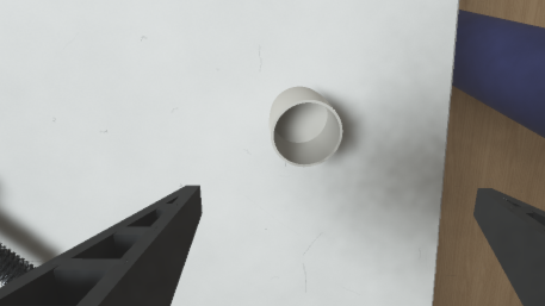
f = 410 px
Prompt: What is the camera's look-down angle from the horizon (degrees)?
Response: 64

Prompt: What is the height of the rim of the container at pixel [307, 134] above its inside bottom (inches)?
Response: 1.0

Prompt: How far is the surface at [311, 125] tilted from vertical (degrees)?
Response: 90

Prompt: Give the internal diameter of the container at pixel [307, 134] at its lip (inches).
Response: 1.3

